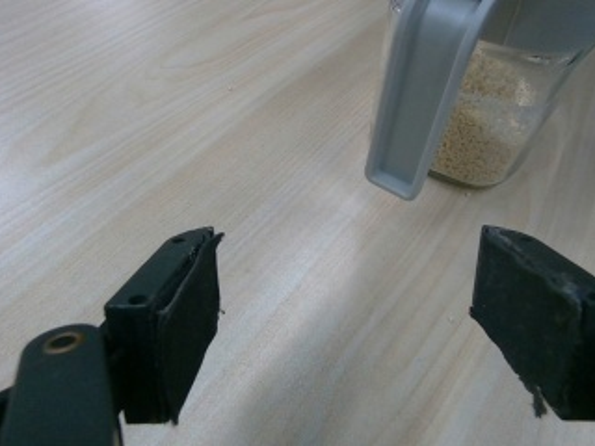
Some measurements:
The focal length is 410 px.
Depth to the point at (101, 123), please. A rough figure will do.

8 in, roughly.

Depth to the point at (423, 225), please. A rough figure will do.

7 in, roughly.

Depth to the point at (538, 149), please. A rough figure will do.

8 in, roughly.

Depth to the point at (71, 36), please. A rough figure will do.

10 in, roughly.

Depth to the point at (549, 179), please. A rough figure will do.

7 in, roughly.

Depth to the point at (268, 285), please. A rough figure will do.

6 in, roughly.

